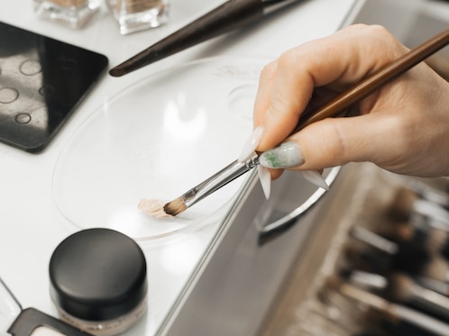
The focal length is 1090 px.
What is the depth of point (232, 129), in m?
0.536
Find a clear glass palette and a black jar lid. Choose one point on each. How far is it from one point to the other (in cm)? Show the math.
Clear glass palette: pixel (160, 147), depth ≈ 52.7 cm
Black jar lid: pixel (97, 275), depth ≈ 43.6 cm
Gap in the image plane ≈ 6.0 cm
Depth gap = 52.7 - 43.6 = 9.1 cm
Straight-line distance = √(gap in the image plane² + depth gap²) = √(6.0² + 9.1²) = 10.9 cm
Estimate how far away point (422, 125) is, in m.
0.464
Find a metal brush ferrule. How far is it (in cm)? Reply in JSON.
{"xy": [219, 180], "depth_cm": 48.4}
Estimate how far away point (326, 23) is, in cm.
58.7
